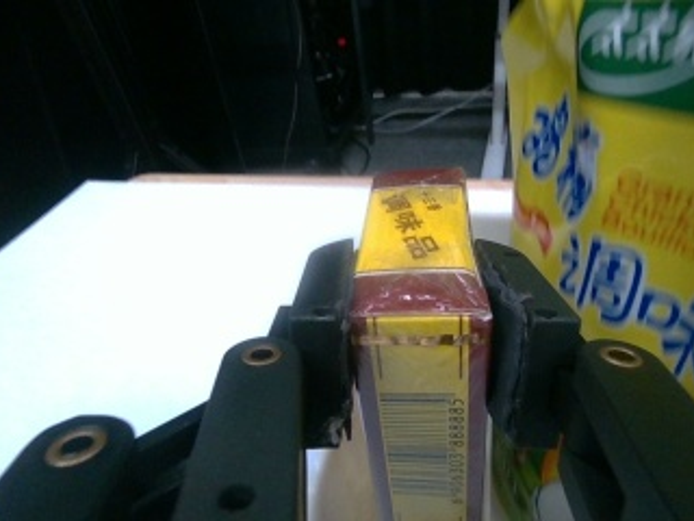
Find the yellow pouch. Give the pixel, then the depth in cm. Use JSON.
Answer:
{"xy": [666, 205], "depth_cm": 7.9}

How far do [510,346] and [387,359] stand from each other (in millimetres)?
20

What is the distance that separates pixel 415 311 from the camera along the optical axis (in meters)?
0.08

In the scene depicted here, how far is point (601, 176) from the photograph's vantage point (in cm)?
9.0

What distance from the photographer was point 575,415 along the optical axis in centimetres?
6.7

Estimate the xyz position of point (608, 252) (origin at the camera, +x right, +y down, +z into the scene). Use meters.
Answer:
(0.053, -0.002, 0.093)

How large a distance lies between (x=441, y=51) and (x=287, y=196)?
1793 mm

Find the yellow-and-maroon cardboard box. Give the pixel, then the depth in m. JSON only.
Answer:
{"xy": [419, 326], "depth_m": 0.076}

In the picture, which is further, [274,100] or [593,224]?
[274,100]

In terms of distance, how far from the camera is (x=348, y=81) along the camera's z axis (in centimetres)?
167.8

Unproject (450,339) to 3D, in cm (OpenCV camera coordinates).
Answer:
(1.7, 1.3, 7.6)

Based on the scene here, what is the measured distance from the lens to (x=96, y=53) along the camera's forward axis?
1189 millimetres

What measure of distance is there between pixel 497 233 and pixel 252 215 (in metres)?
0.19

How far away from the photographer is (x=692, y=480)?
4.6 cm

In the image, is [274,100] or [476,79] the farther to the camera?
[476,79]

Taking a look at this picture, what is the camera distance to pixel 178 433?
6.7 centimetres

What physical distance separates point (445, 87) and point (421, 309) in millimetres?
2140

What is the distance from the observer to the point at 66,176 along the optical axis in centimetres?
124.4

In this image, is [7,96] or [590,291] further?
[7,96]
